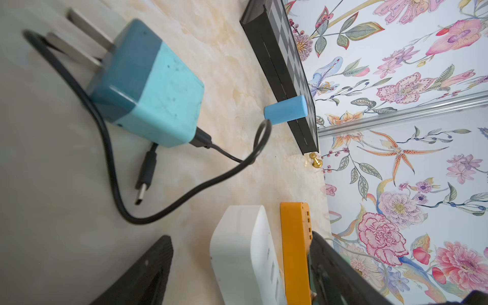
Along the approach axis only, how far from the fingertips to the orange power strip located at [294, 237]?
3.7 in ahead.

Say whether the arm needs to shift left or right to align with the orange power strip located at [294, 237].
Right!

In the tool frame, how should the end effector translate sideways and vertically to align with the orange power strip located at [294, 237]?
It's 2.8 in right and 4.6 in down in the gripper's frame.

